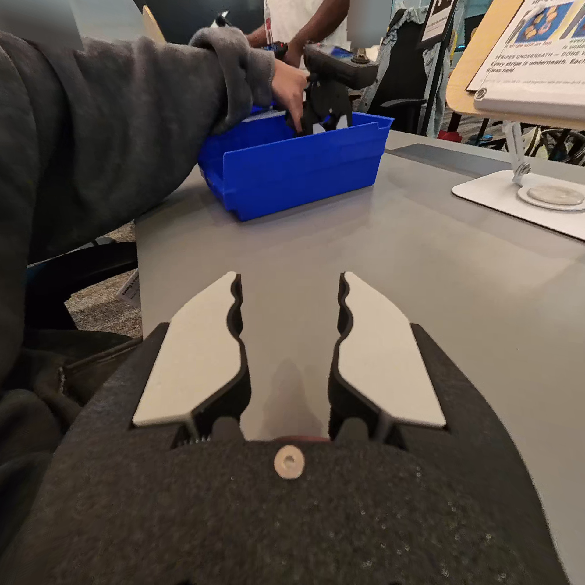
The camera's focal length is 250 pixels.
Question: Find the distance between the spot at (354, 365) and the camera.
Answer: 2.9 in.

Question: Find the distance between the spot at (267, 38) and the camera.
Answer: 41.9 in.

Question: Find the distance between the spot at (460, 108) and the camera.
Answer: 13.4 in.

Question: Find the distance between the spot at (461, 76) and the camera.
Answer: 13.4 in.

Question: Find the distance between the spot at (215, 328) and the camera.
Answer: 3.5 in.

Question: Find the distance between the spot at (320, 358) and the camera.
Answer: 8.1 in.

